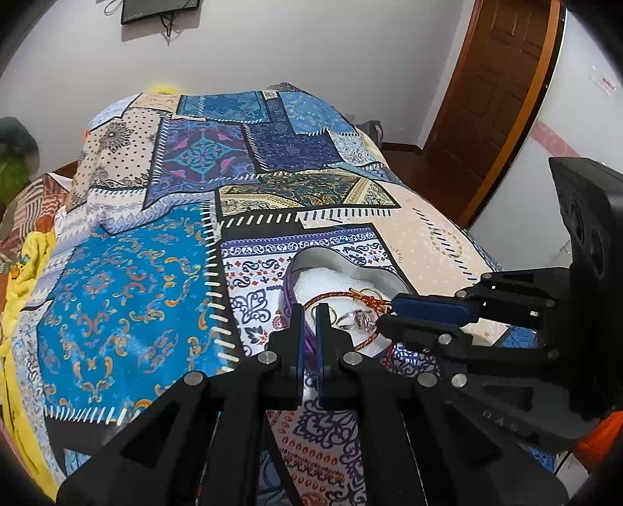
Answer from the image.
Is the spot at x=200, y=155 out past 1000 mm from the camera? No.
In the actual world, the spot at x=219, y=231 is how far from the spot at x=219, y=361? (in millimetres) 123
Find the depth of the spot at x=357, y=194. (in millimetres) 313
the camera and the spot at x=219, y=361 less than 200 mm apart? Yes.
